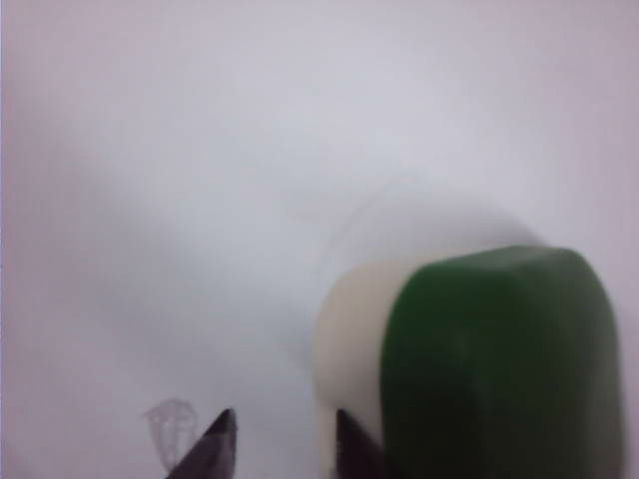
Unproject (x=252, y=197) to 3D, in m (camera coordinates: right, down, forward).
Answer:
(-0.033, -0.018, 0.204)

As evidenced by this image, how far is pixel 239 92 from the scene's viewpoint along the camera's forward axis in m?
0.21

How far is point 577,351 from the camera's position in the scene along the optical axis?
16.5cm

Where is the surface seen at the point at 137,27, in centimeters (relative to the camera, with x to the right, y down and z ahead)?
(-8.9, -10.0, 21.6)

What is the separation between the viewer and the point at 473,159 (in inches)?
7.29

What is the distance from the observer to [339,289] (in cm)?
19.5

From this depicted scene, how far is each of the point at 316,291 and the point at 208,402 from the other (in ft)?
0.23

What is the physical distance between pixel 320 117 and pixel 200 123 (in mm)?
57

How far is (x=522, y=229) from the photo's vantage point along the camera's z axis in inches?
7.11

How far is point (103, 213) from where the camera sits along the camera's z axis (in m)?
0.22

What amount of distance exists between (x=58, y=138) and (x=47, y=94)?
0.075 feet

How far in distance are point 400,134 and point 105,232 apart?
146mm

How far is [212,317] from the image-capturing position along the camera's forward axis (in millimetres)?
208

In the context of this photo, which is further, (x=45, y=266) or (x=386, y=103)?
(x=45, y=266)

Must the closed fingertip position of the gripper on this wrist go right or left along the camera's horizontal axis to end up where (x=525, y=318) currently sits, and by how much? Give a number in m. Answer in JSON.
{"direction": "right", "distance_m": 0.081}

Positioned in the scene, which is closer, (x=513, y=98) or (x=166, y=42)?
(x=513, y=98)

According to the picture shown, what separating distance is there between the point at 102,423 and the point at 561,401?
20.1 centimetres

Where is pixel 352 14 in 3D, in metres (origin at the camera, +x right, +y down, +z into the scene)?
(0.012, -0.096, 0.196)

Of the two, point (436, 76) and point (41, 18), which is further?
point (41, 18)

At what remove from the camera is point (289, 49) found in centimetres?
20.1

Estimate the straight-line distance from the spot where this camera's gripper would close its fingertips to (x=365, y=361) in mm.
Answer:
100

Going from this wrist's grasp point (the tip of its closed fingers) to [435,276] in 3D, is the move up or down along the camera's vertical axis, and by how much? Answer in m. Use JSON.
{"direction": "up", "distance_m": 0.022}

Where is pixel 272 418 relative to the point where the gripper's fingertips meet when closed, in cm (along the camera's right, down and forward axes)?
(-1.4, 4.2, 10.5)

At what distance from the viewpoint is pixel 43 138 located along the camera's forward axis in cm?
22.6

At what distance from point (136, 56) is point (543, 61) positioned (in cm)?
18.0
